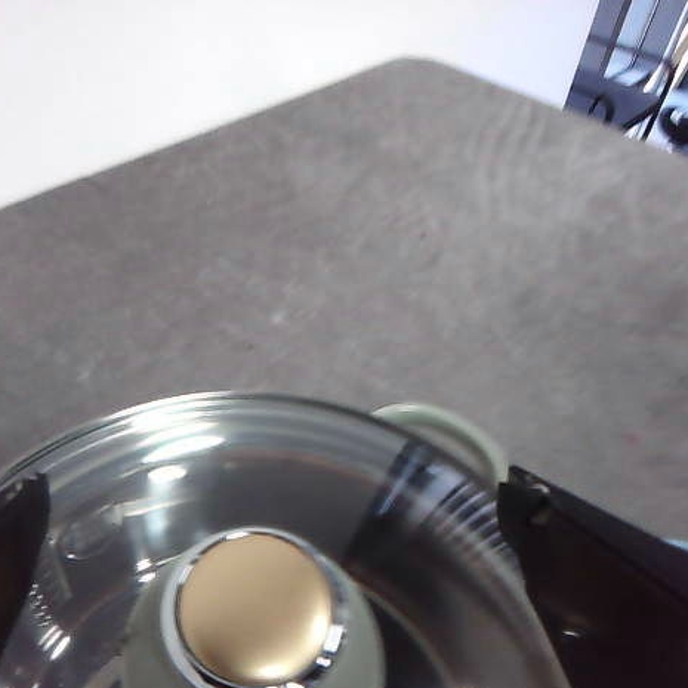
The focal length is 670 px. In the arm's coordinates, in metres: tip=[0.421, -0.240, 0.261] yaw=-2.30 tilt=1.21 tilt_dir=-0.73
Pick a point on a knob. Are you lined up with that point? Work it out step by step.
Knob: at (253, 610)
Going straight down, the gripper lands at: (273, 631)
Error right in the picture ≈ -0.005 m
Error up in the picture ≈ 0.005 m
Picture right, in the arm's axes = (cos(yaw), sin(yaw)) = (cos(-2.30), sin(-2.30)) = (-0.666, -0.746)
Picture up, in the arm's axes = (-sin(yaw), cos(yaw)) = (0.746, -0.666)
Move = error right · picture right + error up · picture up = -0.005 · (-0.666, -0.746) + 0.005 · (0.746, -0.666) = (0.007, 0.000) m
Target = tip + move = (0.421, -0.240) + (0.007, 0.000) = (0.428, -0.240) m
Distance to move = √(0.007² + 0.000²) = 0.007 m
Lined up (within 0.02 m)? 0.007 < 0.02, so yes
